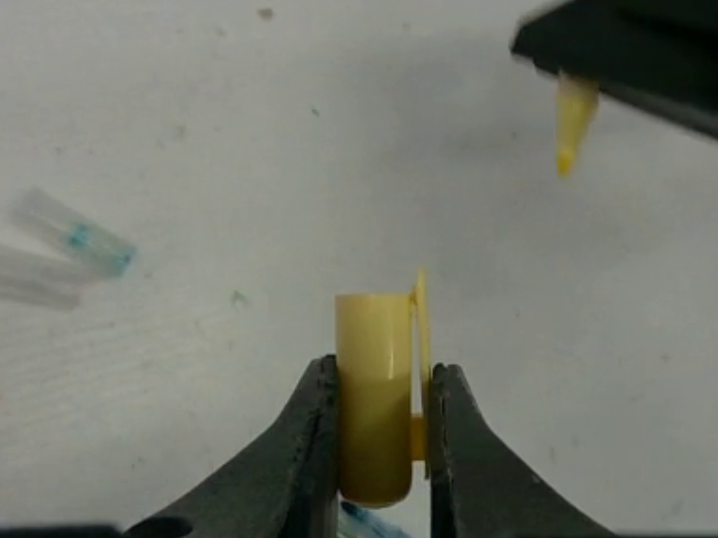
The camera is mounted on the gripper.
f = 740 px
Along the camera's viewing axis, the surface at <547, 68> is 242 millimeters out.
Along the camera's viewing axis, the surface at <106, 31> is 287 millimeters out.
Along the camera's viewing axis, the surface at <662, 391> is 367 millimeters out.
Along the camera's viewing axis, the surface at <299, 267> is 297 millimeters out.
